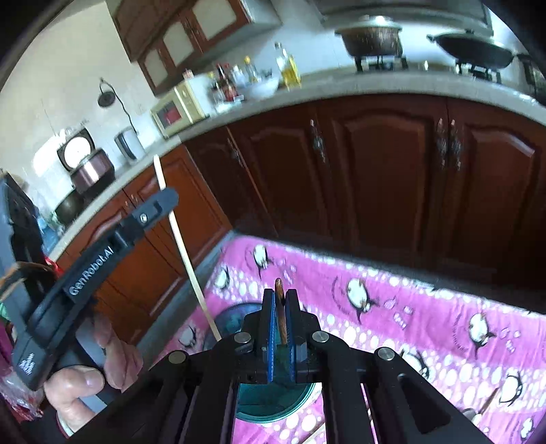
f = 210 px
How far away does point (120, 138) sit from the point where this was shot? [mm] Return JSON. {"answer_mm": 849}
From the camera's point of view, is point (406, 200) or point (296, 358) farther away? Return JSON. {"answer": "point (406, 200)"}
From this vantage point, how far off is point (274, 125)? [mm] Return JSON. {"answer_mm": 670}
